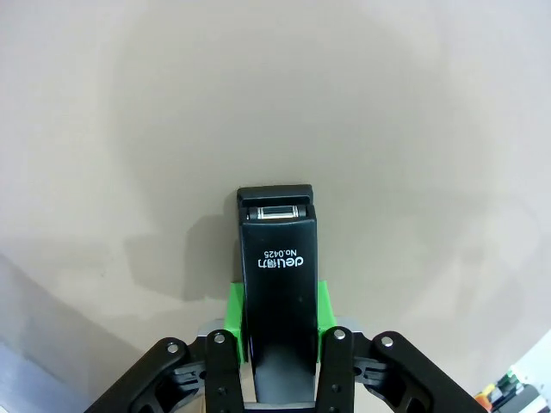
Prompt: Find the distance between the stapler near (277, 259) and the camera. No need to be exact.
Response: It's 12 centimetres away.

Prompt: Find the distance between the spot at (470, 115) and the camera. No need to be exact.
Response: It's 13 centimetres away.

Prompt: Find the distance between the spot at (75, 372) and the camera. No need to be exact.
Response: It's 18 centimetres away.

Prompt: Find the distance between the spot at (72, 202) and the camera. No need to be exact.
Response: It's 13 centimetres away.

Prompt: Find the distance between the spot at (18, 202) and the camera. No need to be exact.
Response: It's 12 centimetres away.

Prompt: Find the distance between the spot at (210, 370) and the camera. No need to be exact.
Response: It's 9 centimetres away.

